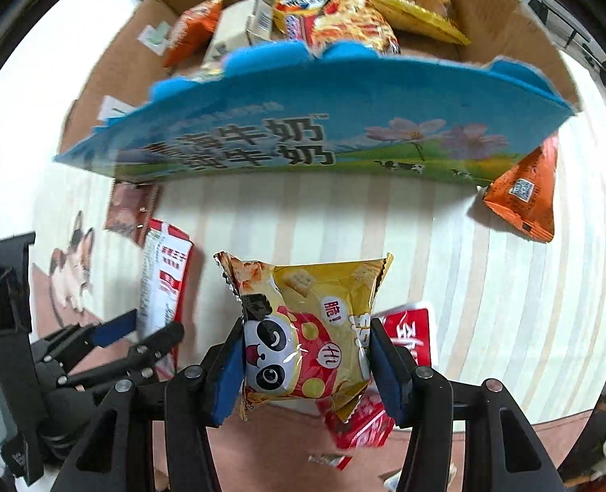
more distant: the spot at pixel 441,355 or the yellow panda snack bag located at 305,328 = spot at pixel 441,355
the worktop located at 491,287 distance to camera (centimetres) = 12.7
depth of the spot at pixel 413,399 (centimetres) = 5.9
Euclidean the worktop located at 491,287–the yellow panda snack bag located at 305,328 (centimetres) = 12.6
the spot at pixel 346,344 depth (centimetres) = 9.3
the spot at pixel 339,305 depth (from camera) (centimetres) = 9.8
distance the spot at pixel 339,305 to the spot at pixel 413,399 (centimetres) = 4.8
